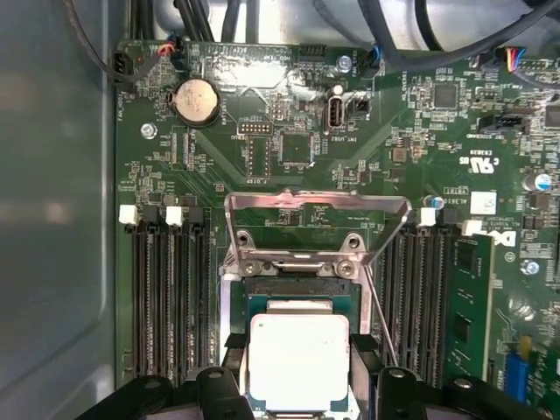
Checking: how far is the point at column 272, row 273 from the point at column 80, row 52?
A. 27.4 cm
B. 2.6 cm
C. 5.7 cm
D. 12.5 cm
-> D
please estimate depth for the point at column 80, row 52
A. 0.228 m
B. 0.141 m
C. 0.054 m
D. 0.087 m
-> B
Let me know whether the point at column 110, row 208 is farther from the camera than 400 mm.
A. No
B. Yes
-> A
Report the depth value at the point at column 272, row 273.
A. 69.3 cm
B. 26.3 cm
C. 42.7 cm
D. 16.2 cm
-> D
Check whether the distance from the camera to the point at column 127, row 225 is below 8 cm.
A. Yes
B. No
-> B
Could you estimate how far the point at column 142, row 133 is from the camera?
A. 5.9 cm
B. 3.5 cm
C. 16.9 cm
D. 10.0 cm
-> C
